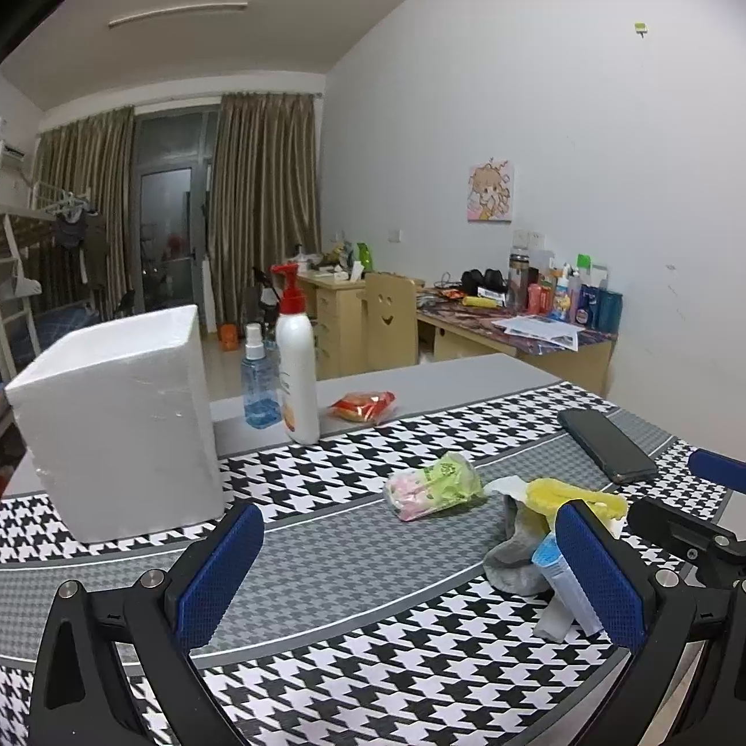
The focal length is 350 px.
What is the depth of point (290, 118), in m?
2.732
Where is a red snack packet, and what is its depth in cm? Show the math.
Position in the image: (361, 405)
Opposite edges: (330, 408), (393, 408)
Size in pixels = 393 - 330 = 63 px
Physical size: about 8.2 cm
Distance = focal length * physical size / size in pixels = 350 * 8.2 / 63 = 45.6 cm
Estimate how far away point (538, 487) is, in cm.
19.3
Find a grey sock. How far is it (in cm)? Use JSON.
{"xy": [512, 554], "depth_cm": 21.9}
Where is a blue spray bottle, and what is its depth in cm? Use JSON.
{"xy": [260, 380], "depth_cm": 40.1}
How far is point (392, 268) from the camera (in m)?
2.336
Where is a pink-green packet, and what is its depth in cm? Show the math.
Position in the image: (434, 485)
Opposite edges: (387, 501), (475, 471)
Size in pixels = sqrt((475 - 387)^2 + (501 - 471)^2) = 93 px
Physical size: about 8.2 cm
Distance = focal length * physical size / size in pixels = 350 * 8.2 / 93 = 30.9 cm
